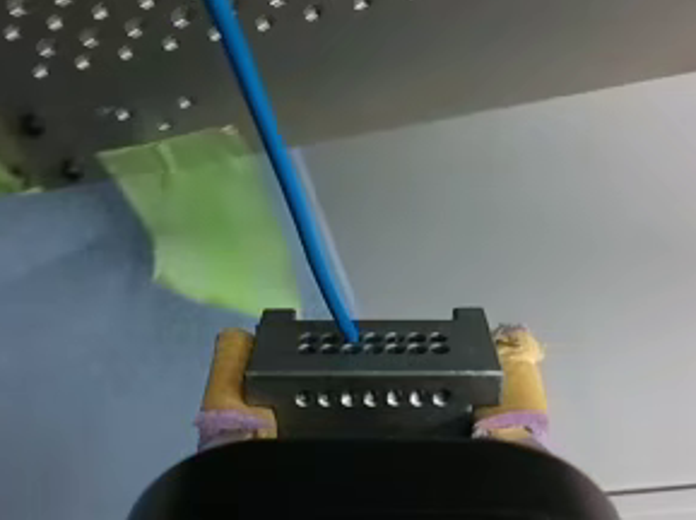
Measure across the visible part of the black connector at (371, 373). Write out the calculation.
True size ≈ 4.1 cm
Opposite edges: (244, 373), (502, 373)
Size in the image = 502 − 244 = 258 px
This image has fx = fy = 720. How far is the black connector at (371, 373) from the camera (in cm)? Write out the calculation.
Distance = focal length × true size ÷ size in the image = 720 × 4.1 ÷ 258 = 11.4 cm
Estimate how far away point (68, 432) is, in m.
0.556
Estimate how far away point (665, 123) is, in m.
0.341
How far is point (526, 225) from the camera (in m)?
0.405
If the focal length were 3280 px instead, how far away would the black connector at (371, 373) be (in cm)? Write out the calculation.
Distance = focal length × true size ÷ size in the image = 3280 × 4.1 ÷ 258 = 52.1 cm
